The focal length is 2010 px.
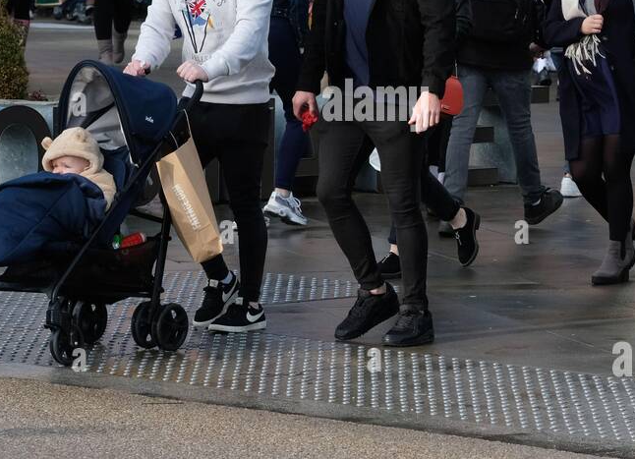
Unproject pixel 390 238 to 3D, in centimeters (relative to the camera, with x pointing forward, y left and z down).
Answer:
(953, -35, 4)

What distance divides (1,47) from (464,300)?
3.64 m

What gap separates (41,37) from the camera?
65.3ft

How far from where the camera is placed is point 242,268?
8463mm

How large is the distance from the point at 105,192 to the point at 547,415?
204cm

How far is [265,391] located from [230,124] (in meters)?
1.32

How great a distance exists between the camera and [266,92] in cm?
843

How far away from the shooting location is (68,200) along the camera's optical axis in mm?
7672

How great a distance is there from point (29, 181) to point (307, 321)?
1.55 m

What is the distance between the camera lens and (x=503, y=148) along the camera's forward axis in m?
12.4

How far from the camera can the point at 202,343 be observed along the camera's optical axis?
8.37m

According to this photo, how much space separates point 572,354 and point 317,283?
1827 mm

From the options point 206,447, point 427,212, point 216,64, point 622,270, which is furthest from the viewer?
point 427,212

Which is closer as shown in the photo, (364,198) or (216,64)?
(216,64)

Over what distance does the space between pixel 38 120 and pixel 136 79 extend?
2818mm

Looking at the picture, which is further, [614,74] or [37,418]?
[614,74]

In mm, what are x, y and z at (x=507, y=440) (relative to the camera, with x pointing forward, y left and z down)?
(6712, -633, 703)

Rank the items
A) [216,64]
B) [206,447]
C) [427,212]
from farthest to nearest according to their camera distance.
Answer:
1. [427,212]
2. [216,64]
3. [206,447]

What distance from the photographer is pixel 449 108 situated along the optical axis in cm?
831

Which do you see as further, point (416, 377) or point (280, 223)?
point (280, 223)

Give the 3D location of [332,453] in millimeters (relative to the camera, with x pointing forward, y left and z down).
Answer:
(6467, -49, 716)

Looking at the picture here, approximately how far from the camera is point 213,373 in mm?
7760

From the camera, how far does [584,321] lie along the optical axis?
8.67 metres
